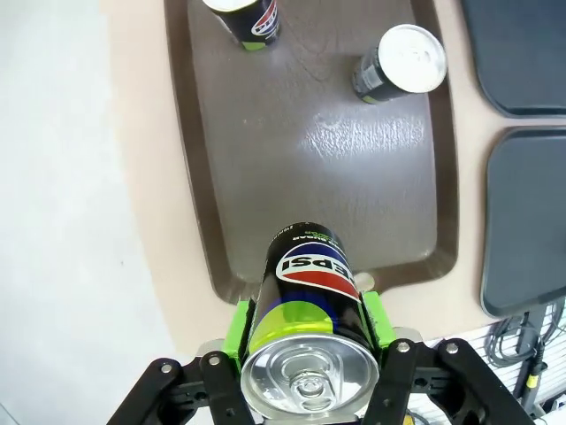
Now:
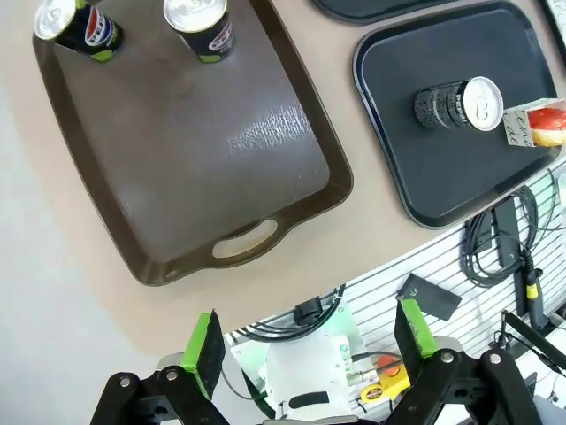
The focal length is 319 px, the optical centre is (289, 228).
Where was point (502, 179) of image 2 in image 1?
[557, 288]
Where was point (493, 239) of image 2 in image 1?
[520, 328]
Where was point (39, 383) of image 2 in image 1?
[46, 343]
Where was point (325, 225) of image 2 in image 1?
[411, 291]
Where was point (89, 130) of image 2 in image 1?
[209, 119]
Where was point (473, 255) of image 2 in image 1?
[499, 337]
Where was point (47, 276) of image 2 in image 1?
[101, 251]
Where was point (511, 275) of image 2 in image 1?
[520, 362]
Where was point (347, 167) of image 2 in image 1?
[453, 249]
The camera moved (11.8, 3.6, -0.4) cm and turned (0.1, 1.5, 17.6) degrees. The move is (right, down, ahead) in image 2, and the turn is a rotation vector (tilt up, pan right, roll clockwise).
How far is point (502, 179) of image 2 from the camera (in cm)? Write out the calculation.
Match in image 1: (557, 288)
Lens distortion: too large to triangulate
Depth ≈ 39.9 cm
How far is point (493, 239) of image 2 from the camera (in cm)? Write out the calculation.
Match in image 1: (520, 328)
Lens distortion: too large to triangulate
Depth ≈ 58.9 cm
